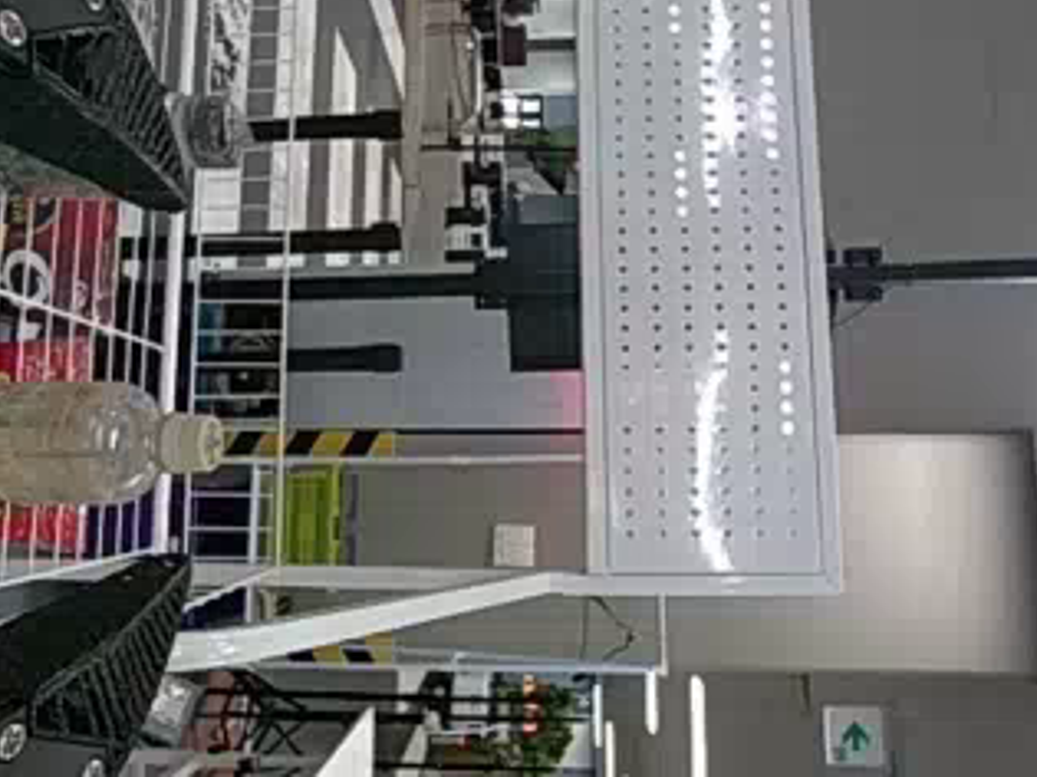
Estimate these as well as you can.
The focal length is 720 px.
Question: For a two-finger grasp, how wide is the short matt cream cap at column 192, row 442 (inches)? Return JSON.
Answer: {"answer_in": 1.2}

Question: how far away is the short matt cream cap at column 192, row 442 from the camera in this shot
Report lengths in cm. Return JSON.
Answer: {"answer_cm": 35.9}

